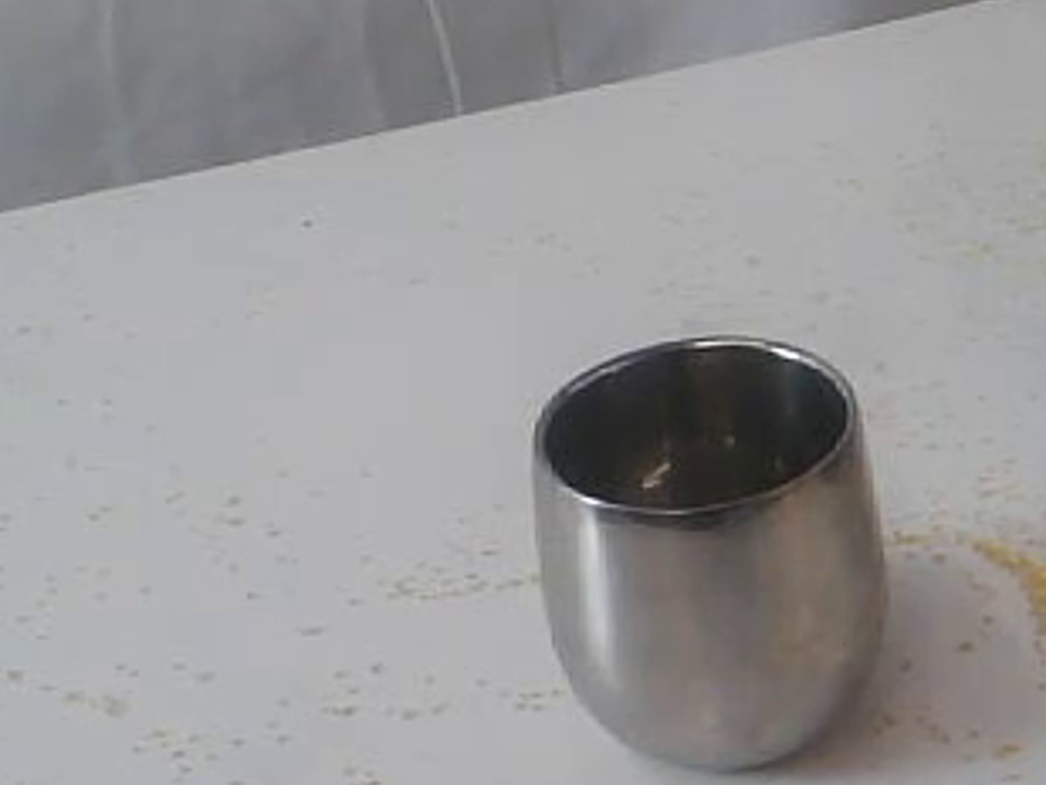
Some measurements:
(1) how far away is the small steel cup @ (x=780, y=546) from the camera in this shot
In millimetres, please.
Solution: Close to 312 mm.
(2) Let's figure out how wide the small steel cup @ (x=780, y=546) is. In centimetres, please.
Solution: I'd say 6.8 cm.
